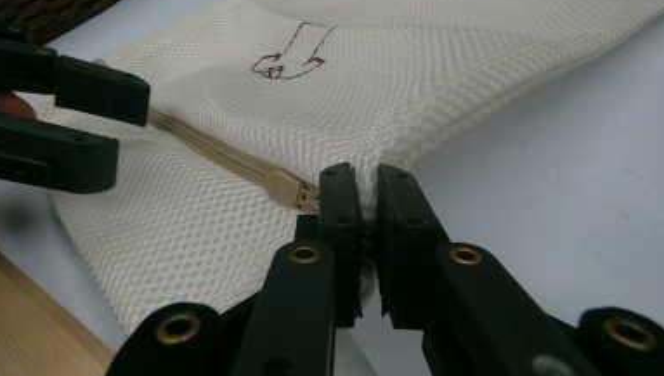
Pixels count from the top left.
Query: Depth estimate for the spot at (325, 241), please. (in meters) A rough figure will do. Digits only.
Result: 0.08
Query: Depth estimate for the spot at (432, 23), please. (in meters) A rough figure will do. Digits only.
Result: 0.25
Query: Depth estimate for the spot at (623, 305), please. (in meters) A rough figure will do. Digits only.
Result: 0.14
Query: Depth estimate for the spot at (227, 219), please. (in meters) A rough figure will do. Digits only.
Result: 0.16
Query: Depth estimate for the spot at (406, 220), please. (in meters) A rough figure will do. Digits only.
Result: 0.08
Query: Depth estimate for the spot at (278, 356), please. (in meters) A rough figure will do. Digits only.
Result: 0.05
